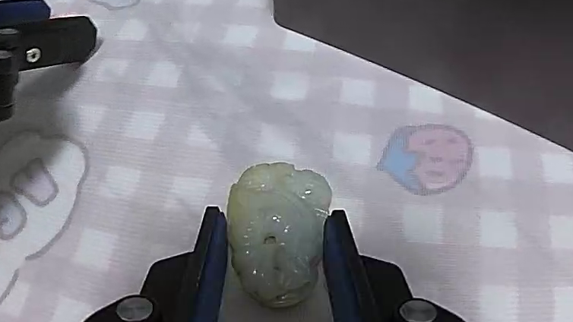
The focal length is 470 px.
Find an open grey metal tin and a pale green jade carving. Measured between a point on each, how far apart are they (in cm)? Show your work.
Open grey metal tin: pixel (472, 7), depth ≈ 13.0 cm
Pale green jade carving: pixel (274, 243), depth ≈ 11.5 cm
Offset across the image ≈ 8.7 cm
Depth offset = 13.0 - 11.5 = 1.5 cm
Straight-line distance = sqrt(offset across the image^2 + depth offset^2) = sqrt(8.7^2 + 1.5^2) = 8.8 cm
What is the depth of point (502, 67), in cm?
13.8
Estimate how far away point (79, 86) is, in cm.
17.8
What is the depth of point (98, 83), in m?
0.179
